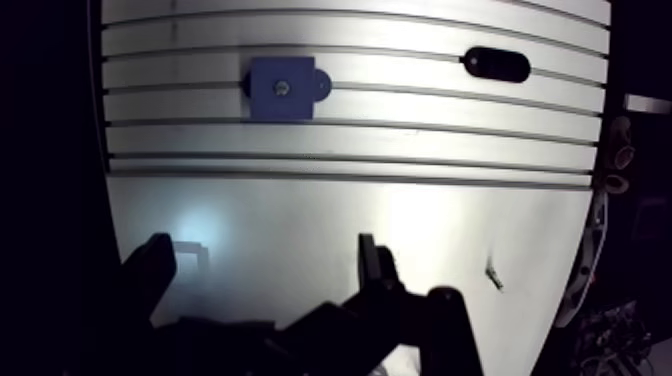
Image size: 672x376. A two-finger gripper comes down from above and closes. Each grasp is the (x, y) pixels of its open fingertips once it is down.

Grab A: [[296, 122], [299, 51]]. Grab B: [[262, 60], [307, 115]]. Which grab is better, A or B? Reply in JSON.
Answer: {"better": "A", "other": "too_narrow"}

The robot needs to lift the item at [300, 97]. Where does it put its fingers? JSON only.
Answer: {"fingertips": [[249, 88], [321, 87]]}

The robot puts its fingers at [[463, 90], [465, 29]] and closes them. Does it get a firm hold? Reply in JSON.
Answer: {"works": false, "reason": "slips"}

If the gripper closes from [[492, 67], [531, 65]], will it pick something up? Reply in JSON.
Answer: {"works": false, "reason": "finger_hits_object"}

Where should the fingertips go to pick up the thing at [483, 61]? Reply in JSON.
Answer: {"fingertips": [[494, 91], [503, 39]]}

